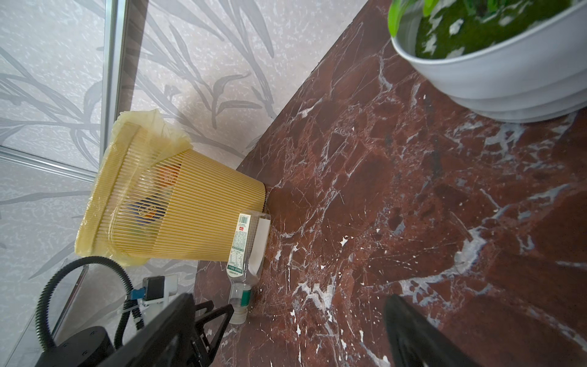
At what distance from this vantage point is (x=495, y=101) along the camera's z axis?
139 millimetres

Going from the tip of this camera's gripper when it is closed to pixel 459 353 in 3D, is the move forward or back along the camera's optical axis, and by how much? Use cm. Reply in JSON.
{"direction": "back", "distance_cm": 3.5}

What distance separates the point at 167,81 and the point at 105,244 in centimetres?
39.8

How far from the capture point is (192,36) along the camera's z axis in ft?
1.506

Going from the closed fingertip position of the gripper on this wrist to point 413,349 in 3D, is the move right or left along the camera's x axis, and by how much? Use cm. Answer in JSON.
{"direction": "right", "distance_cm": 4.6}

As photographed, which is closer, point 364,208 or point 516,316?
point 516,316

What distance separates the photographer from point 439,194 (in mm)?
205

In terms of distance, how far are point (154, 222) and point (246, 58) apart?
396mm

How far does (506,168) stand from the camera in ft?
0.562

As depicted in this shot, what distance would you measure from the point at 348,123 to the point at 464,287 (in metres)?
0.248

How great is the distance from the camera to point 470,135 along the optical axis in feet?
0.651

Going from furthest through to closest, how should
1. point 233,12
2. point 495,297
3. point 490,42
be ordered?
point 233,12 > point 495,297 > point 490,42

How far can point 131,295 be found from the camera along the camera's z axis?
0.308 metres

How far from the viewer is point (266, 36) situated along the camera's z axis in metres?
0.464

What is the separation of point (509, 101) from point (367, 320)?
219 millimetres

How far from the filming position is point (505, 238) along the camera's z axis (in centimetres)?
16.0

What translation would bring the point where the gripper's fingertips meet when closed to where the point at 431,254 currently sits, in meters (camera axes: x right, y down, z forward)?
(0.140, 0.011, 0.102)

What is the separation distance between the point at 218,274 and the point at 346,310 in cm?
46.5

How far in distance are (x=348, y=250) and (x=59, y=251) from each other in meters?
0.908

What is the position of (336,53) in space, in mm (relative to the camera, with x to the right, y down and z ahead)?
(107, -260, 434)

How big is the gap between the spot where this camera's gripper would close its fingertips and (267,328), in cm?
32.3

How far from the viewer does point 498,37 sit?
0.414 feet

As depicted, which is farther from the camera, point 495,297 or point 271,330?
point 271,330

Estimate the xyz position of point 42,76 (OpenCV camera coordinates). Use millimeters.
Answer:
(-600, -251, 508)

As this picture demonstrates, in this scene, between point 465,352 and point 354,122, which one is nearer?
point 465,352

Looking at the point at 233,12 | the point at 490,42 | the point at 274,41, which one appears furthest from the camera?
the point at 274,41

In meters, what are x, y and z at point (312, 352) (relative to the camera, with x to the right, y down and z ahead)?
(0.035, 0.207, 0.272)
